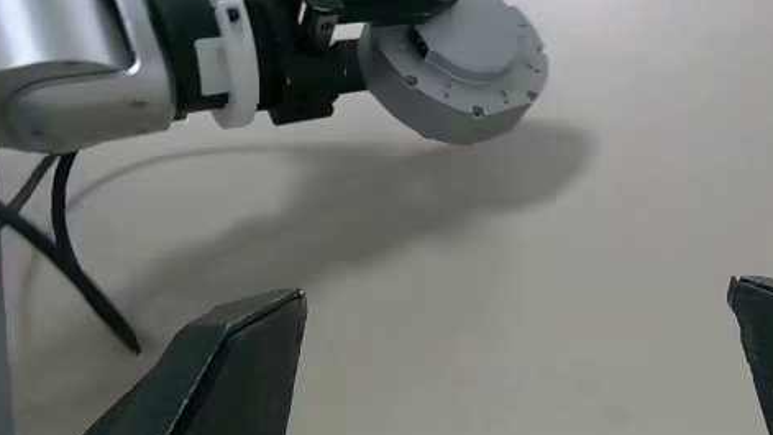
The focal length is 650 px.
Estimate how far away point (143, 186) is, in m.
0.35
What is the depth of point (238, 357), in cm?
7.5
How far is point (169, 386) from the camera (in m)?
0.07
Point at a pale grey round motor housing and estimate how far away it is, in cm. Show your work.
Location: (460, 77)
Opposite edges: (425, 23), (506, 130)
Size in pixels = √((506 − 425)² + (130 − 23)²) = 134 px
Real size ≈ 6.1 cm
Distance from the camera = focal length × real size ÷ size in pixels = 650 × 6.1 ÷ 134 = 29.6 cm
